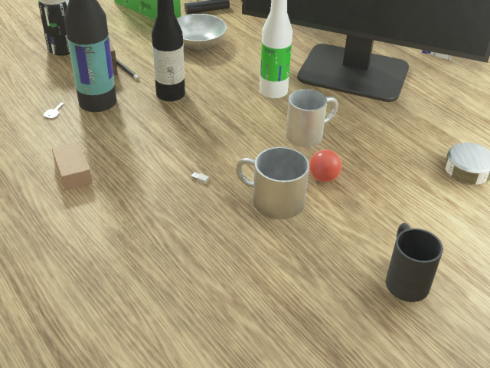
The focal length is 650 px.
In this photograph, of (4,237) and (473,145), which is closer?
(4,237)

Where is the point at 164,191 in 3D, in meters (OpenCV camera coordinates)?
(-0.138, 0.013, 1.114)

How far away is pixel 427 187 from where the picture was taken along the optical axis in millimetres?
1139

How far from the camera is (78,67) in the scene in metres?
1.221

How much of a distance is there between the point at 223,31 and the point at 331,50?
251 mm

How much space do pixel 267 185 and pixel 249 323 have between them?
9.04 inches

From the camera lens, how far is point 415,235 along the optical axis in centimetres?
94.6

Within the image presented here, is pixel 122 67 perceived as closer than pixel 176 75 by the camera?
No

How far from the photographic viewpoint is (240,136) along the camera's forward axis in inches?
48.62

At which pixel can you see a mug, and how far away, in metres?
(409, 271), 0.908 metres

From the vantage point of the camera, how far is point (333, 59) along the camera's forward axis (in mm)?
1439

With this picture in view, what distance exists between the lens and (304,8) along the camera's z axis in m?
1.358

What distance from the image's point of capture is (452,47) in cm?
129.6

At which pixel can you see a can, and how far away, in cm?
(468, 163), 113.6 cm

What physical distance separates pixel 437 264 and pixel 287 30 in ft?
1.845

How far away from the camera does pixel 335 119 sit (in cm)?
128.6

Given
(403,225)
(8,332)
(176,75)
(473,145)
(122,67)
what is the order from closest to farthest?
1. (8,332)
2. (403,225)
3. (473,145)
4. (176,75)
5. (122,67)

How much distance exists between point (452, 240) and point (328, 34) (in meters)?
0.687

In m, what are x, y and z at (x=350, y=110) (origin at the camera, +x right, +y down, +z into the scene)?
(0.214, -0.150, 1.311)
